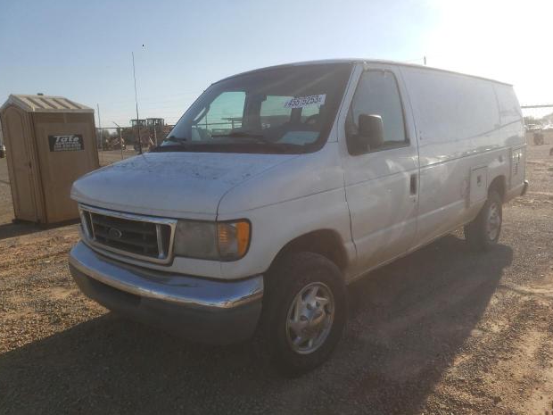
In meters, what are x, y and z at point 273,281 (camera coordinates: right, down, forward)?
(-0.02, 0.46, 2.70)

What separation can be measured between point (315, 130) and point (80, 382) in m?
2.35

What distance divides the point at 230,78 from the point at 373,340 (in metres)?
2.70

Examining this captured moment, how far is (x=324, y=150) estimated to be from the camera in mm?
2985

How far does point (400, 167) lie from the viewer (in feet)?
11.9

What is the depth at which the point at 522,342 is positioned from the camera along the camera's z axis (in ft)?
11.0

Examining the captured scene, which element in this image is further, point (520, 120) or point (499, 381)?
point (520, 120)

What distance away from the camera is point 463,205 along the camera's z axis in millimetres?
4714

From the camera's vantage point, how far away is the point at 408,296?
14.0ft

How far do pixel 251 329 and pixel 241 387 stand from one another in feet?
1.89

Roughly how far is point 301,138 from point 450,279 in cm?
264

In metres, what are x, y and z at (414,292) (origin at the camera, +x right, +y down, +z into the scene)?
(1.38, 0.85, 4.37)

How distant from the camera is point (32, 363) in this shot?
10.4 ft

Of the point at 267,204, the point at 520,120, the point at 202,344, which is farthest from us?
the point at 520,120

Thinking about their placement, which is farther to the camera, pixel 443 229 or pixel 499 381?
pixel 443 229

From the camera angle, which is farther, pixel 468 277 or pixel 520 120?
pixel 520 120

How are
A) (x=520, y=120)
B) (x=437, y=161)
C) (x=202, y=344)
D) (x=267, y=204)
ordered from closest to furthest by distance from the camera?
(x=267, y=204) < (x=202, y=344) < (x=437, y=161) < (x=520, y=120)

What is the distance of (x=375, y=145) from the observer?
10.8ft

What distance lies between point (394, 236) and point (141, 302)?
6.91 feet

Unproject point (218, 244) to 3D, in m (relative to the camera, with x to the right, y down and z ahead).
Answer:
(-0.33, 0.21, 2.46)

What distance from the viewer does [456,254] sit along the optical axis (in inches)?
220

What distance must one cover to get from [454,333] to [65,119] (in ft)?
24.0

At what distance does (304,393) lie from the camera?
2.79 m
